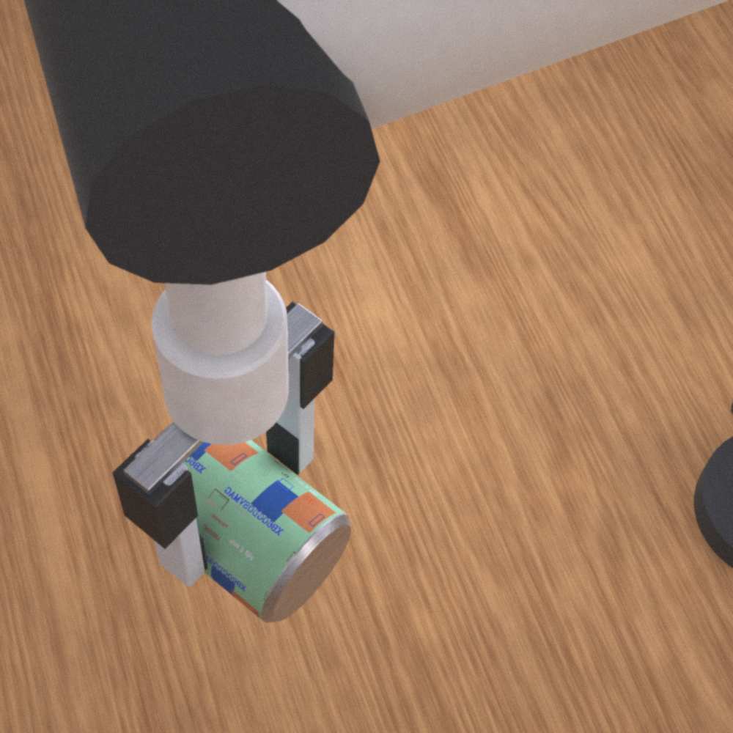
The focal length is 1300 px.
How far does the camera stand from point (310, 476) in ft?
3.510

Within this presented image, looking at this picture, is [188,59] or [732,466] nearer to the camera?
[188,59]

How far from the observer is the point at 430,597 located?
3.350 ft

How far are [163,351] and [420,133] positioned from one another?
749mm

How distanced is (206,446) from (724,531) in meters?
0.486

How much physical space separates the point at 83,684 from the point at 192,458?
0.345 meters

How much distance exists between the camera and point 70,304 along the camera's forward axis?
1.145 m

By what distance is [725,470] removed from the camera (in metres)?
1.047

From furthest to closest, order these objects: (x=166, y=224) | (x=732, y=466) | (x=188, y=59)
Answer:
(x=732, y=466) → (x=166, y=224) → (x=188, y=59)

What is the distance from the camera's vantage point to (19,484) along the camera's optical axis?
3.466 ft

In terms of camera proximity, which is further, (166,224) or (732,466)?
(732,466)

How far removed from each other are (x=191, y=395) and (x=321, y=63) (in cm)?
21.1

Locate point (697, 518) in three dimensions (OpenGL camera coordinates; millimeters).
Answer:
(268, -123, -1055)

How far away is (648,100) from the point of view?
1.289m

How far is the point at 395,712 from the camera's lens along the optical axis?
3.198 ft

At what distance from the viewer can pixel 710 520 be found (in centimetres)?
102.9

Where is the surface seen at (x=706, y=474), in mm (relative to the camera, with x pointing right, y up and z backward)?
(273, -87, -1047)

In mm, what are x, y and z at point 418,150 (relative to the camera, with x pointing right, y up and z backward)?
(49, 206, -1246)

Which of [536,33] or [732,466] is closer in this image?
[536,33]

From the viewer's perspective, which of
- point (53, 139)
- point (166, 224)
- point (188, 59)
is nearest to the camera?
point (188, 59)

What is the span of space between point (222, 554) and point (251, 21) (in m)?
0.374

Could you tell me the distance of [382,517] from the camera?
3.456 ft

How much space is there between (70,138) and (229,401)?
0.606ft
